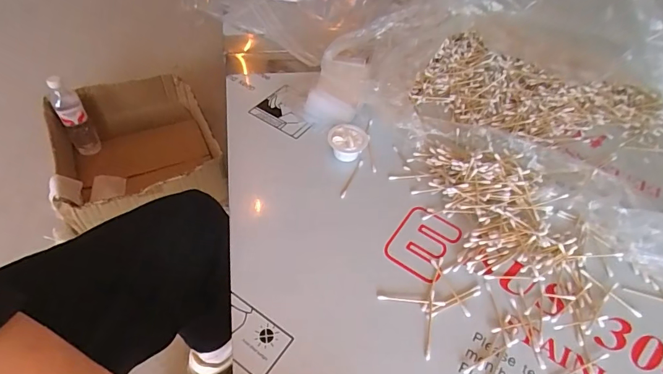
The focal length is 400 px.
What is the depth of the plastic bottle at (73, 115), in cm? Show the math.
Endpoints: (50, 76), (93, 154)
True size ≈ 23.7 cm
Size in the image = √((93 − 50)² + (154 − 76)²) = 89 px
Distance = focal length × true size ÷ size in the image = 400 × 23.7 ÷ 89 = 106.5 cm
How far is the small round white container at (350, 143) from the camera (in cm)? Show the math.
Endpoints: (327, 140), (369, 140)
True size ≈ 5.8 cm
Size in the image = 369 − 327 = 42 px
Distance = focal length × true size ÷ size in the image = 400 × 5.8 ÷ 42 = 55.2 cm
